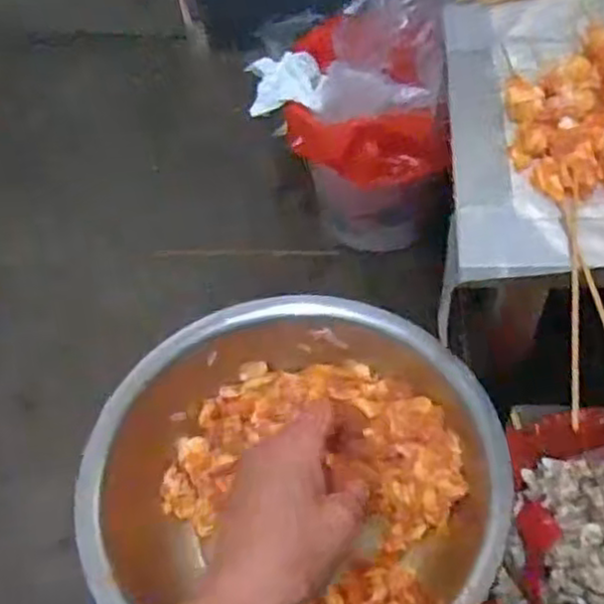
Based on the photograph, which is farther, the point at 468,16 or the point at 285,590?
the point at 468,16

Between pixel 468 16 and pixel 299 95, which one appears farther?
pixel 299 95

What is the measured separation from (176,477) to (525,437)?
0.318 metres

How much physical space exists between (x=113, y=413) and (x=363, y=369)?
0.211 meters

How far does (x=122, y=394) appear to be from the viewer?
1.893 ft

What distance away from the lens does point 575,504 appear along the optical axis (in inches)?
23.69

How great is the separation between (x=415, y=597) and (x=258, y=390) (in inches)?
8.95

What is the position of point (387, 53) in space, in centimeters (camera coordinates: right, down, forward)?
(10.8, -30.7, 87.2)

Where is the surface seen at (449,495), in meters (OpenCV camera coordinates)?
(0.120, 0.157, 0.559)

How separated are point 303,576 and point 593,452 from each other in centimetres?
39.4

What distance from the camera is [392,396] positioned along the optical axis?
0.618 m

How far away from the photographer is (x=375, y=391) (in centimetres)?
61.7

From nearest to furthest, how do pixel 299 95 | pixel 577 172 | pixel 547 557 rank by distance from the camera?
pixel 577 172, pixel 547 557, pixel 299 95

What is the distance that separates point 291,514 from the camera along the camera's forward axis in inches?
13.73

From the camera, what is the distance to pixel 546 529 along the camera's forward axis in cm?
61.3

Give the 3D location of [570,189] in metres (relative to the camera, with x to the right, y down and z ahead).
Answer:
(0.174, -0.072, 0.442)

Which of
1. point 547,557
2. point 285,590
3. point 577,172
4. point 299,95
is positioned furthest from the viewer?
point 299,95

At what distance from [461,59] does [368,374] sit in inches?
10.79

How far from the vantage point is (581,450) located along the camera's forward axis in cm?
63.1

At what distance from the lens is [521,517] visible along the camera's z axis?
630mm

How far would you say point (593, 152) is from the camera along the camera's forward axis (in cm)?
44.0

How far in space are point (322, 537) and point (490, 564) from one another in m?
0.198
